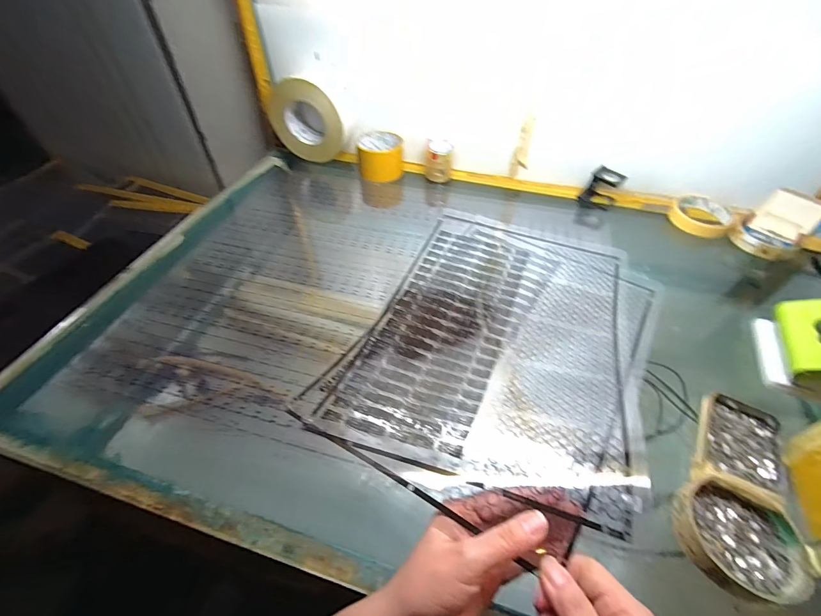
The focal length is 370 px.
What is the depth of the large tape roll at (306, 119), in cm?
66.7
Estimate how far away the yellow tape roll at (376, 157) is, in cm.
66.4
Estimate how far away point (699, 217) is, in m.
0.575
